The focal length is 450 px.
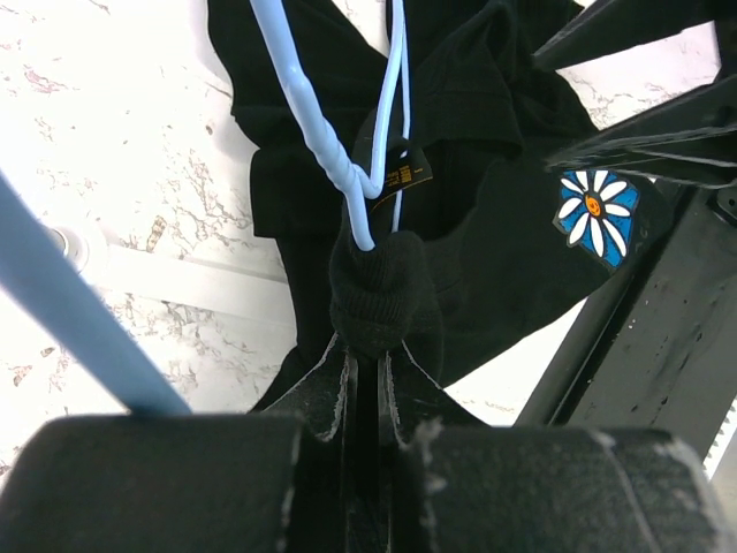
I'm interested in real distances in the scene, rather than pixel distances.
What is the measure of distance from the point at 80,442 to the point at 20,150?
0.378 metres

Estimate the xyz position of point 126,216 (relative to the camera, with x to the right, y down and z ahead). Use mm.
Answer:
(-178, -44, 321)

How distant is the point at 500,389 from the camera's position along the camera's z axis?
34.6cm

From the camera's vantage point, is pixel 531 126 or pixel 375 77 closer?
pixel 531 126

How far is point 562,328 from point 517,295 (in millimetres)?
92

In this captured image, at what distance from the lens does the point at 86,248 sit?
0.287 metres

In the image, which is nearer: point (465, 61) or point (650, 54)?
point (465, 61)

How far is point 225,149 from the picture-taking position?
0.336 metres

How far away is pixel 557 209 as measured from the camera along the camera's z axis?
12.39 inches

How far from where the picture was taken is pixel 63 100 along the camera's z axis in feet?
1.062

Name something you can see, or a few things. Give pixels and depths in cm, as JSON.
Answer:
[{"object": "t-shirt", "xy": [374, 288], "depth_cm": 10.5}]

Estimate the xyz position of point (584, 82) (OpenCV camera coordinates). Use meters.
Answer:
(0.181, -0.169, 0.387)

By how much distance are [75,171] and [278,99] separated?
0.153m

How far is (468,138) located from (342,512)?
0.229m

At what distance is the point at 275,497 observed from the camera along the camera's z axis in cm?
3.3

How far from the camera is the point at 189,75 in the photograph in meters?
0.339

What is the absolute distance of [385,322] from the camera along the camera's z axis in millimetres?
108

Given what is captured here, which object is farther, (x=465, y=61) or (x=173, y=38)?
(x=173, y=38)
